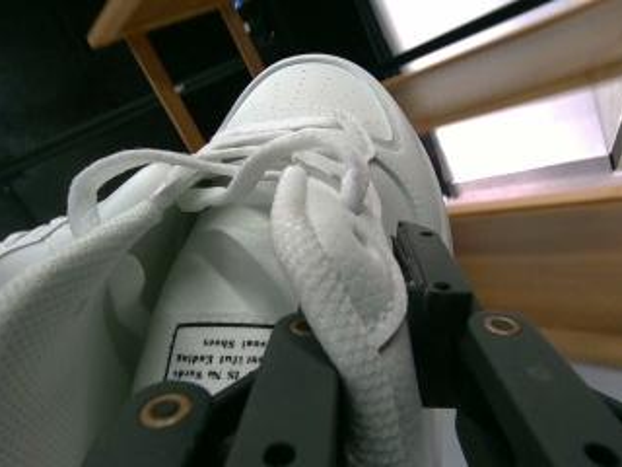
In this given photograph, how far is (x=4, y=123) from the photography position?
115.1cm

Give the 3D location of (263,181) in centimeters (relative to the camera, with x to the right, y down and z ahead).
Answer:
(-1.5, -1.6, 13.6)

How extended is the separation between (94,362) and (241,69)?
156.2 centimetres

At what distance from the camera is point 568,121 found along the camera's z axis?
1.73 meters

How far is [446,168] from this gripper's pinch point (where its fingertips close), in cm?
202.7

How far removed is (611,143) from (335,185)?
2.08 metres

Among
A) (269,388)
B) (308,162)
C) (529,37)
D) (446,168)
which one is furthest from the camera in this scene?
(446,168)

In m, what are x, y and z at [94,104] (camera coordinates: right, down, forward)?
(-0.634, -0.381, 1.288)

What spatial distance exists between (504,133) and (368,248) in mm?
2038

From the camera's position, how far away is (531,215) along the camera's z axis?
44.1 cm

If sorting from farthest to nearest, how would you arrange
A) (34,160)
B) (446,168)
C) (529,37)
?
(446,168) > (34,160) > (529,37)

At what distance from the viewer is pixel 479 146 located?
195.2 cm

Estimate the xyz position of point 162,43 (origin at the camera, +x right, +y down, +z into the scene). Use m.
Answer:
(-0.466, -0.599, 1.366)

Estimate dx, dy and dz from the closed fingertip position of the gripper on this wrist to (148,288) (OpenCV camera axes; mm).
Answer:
(-62, 9, 8)

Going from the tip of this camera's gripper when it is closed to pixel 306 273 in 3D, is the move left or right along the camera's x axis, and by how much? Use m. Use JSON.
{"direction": "left", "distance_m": 0.018}

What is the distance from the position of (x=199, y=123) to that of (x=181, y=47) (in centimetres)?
24.3

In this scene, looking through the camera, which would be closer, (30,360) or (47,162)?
(30,360)

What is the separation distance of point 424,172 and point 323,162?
2.44 inches

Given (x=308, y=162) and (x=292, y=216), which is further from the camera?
(x=308, y=162)

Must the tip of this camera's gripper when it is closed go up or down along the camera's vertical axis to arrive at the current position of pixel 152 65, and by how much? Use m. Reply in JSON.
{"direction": "up", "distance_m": 0.195}

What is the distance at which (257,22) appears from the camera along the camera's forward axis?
1561mm

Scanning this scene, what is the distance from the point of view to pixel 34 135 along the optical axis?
3.904 ft

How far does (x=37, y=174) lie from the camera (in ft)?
3.94

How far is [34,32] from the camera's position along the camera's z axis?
47.42 inches

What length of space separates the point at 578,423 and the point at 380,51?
1.77 metres

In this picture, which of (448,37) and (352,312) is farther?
(448,37)

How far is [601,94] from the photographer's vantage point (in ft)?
5.55
